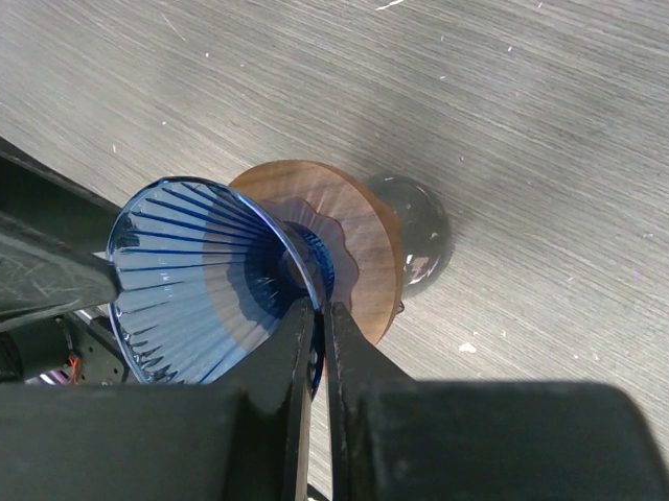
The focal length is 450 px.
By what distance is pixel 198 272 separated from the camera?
0.606 feet

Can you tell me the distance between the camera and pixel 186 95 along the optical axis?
1.267ft

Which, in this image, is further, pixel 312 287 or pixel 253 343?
pixel 253 343

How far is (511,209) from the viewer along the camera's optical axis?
29.3 cm

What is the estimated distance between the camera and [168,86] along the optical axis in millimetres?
393

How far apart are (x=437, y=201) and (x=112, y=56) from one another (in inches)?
12.96

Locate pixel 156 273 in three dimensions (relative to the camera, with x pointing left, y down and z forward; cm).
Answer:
(7.0, 0.9, 17.6)

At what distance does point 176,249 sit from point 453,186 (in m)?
0.197

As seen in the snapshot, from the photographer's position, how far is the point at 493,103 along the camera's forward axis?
0.944ft

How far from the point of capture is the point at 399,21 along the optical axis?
30.3cm

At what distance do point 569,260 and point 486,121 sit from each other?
0.334 feet

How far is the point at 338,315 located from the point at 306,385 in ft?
0.155

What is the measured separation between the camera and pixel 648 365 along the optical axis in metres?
0.274

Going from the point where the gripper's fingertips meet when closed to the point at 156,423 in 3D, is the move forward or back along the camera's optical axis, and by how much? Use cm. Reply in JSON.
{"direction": "back", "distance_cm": 11.8}

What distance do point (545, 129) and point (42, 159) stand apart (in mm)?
489

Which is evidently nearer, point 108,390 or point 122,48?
point 108,390

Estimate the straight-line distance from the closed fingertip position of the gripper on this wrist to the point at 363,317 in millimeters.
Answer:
45

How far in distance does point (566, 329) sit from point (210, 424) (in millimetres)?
306

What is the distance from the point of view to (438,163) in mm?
307

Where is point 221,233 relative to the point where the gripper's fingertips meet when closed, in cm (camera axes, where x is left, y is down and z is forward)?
(3.9, -2.7, 2.9)

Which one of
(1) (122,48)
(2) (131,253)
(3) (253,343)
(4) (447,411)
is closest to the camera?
(4) (447,411)

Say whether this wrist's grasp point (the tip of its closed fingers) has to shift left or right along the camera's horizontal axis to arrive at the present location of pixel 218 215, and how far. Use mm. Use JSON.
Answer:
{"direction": "left", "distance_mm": 38}

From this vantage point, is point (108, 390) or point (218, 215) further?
point (218, 215)

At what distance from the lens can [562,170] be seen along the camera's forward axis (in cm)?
27.7

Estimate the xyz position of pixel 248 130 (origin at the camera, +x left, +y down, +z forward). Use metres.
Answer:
(0.070, -0.097, 0.366)

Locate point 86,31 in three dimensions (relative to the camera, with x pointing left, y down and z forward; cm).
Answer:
(23.6, -20.8, 42.3)

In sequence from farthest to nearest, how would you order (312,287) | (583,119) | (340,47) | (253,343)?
1. (340,47)
2. (583,119)
3. (253,343)
4. (312,287)
